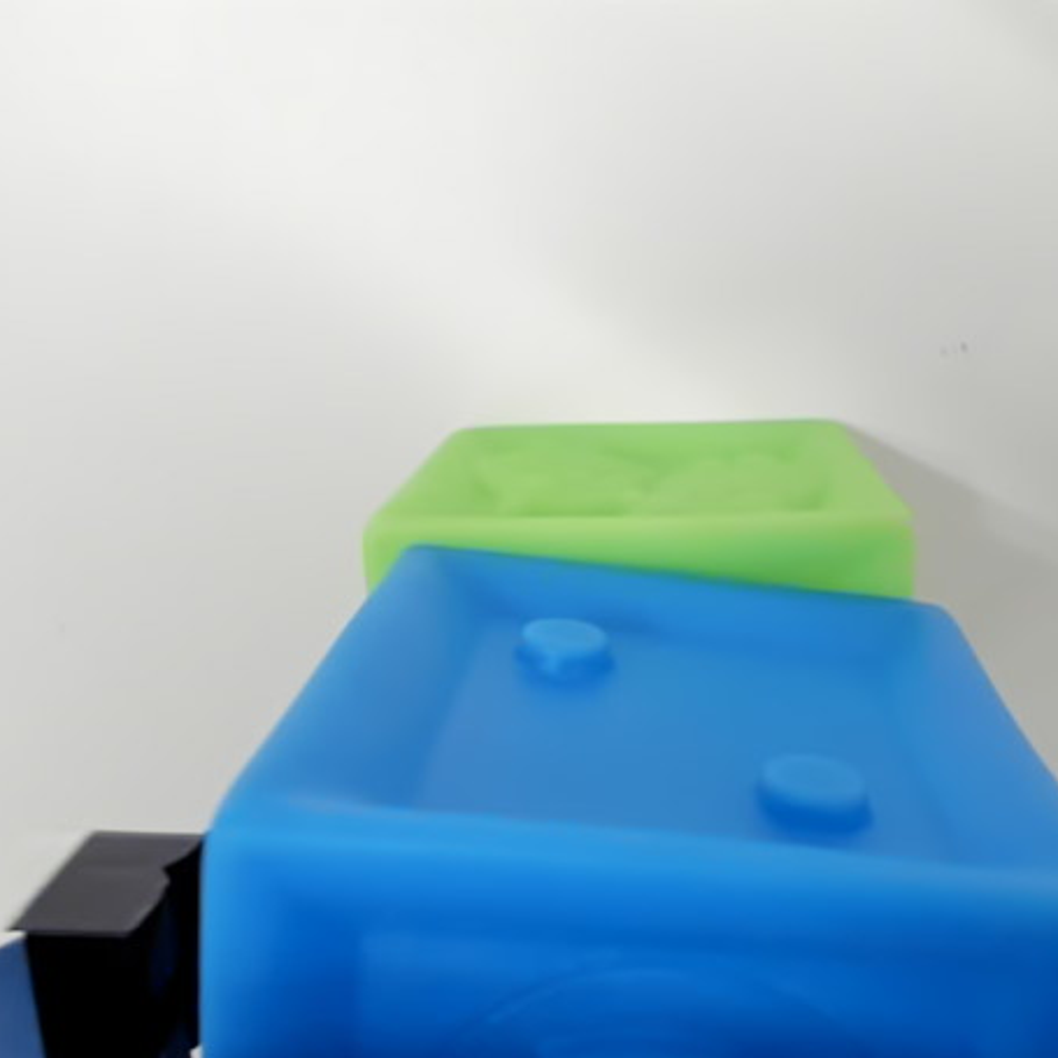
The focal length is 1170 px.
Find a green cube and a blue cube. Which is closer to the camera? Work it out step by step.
Green cube: at (745, 501), depth ≈ 12.2 cm
Blue cube: at (591, 838), depth ≈ 7.1 cm
Depths: 7.1 < 12.2
Answer: blue cube
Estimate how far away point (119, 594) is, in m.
0.167
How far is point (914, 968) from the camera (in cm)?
7.1
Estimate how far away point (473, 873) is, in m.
0.069
